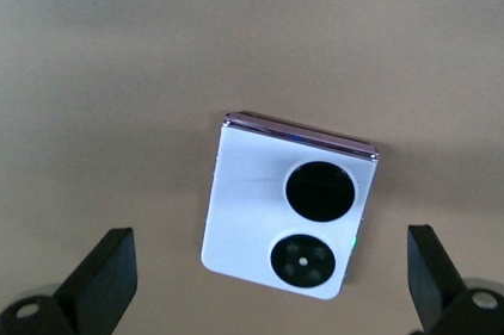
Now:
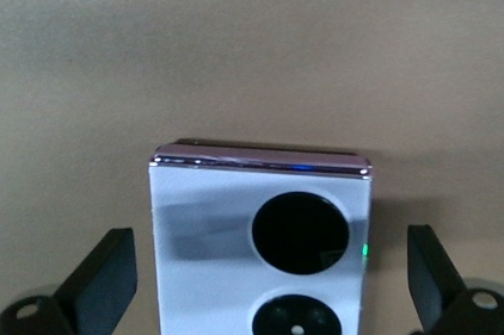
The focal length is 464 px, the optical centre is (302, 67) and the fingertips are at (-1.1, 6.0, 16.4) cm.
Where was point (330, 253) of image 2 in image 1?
[338, 209]
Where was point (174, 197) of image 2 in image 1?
[236, 151]
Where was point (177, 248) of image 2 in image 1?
[229, 188]
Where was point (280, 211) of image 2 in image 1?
[308, 173]
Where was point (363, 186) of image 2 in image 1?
[371, 166]
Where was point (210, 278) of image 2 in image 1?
[248, 213]
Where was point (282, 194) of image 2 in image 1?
[312, 162]
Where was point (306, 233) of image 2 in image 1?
[324, 191]
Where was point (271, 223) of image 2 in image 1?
[300, 180]
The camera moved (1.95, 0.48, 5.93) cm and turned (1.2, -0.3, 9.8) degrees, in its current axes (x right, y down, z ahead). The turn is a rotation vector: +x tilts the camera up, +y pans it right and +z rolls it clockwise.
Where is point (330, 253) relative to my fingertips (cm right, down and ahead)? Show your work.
Match in image 1: (338, 209)
Lens distortion: small
Corrected for the turn = (338, 209) rotated by (-1.2, 0.3, -9.8) degrees = (365, 211)
Shift in y = 211 - 253 = -42 px
Pixels from centre = 211 - 67 = 144 px
Depth = (focal length × move down - pixels from centre × move ahead) / shift = (464 × 0.48 - 144 × 5.93) / (-42) = (222.72 - 853.92) / (-42) = -631.2 / (-42) = 15.0 cm
Right of the camera = (x - centre x) × depth / focal length = (330 - 302) × 15.0 / 464 = 0.9 cm
Down from the camera = (y - centre y) × depth / focal length = (253 - 67) × 15.0 / 464 = 6.0 cm
Offset = (right, down, depth) - fingertips = (0.9, 6.0, 15.0) - (-1.1, 6.0, 16.4) = (2.0, 0.0, -1.4) cm
Would the fingertips close on that exact spot? yes
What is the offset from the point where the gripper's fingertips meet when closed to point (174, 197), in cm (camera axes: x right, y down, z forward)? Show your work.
Match in image 1: (236, 151)
Lens distortion: small
Corrected for the turn = (236, 151) rotated by (-1.2, 0.3, -9.8) degrees = (254, 171)
Shift in x = 254 - 174 = 80 px
Pixels from centre = 254 - 302 = -48 px
Depth = (focal length × move right - pixels from centre × move ahead) / shift = (464 × 1.95 - (-48) × 5.93) / 80 = (904.8 - (-284.64)) / 80 = 1189.44 / 80 = 14.9 cm
Right of the camera = (x - centre x) × depth / focal length = (174 - 302) × 14.9 / 464 = -4.1 cm
Down from the camera = (y - centre y) × depth / focal length = (197 - 67) × 14.9 / 464 = 4.2 cm
Offset = (right, down, depth) - fingertips = (-4.1, 4.2, 14.9) - (-1.1, 6.0, 16.4) = (-3.0, -1.8, -1.5) cm
Would the fingertips close on that exact spot? no
